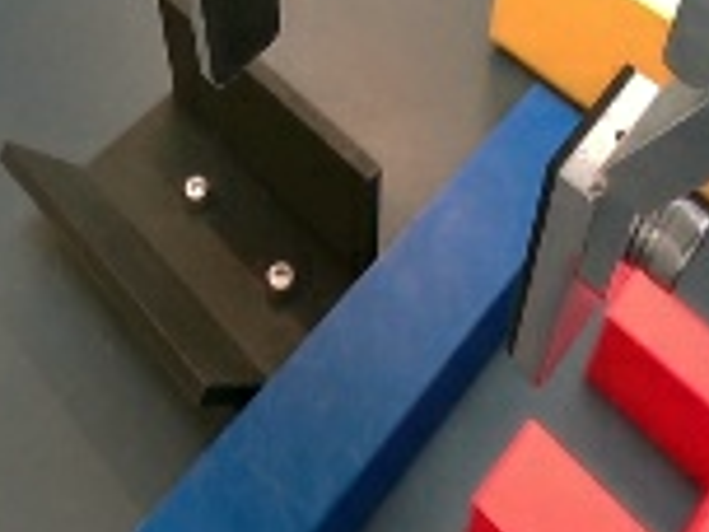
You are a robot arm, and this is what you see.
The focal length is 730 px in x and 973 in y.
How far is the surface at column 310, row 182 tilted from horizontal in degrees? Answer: 89°
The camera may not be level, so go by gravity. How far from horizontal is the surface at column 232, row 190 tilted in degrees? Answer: 0°
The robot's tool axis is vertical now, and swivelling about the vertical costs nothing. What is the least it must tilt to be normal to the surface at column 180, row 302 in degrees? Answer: 51°
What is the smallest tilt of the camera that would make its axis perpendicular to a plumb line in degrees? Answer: 51°
